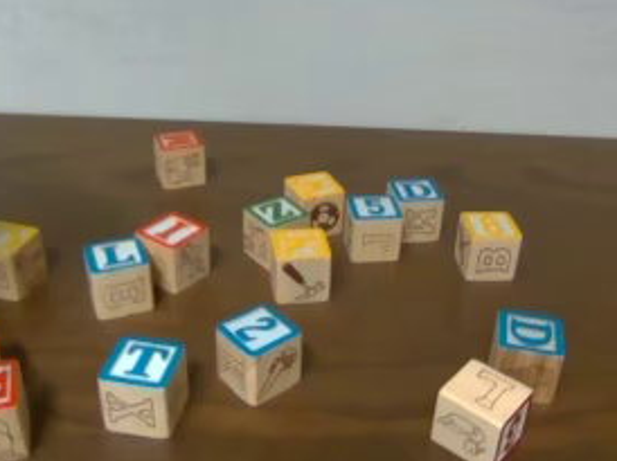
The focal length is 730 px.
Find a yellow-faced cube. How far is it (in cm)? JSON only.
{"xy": [3, 250], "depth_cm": 38.4}
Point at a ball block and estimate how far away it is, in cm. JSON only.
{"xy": [142, 383], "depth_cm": 30.4}
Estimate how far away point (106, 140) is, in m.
0.58
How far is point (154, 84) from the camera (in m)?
0.60
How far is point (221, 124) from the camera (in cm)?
61.8
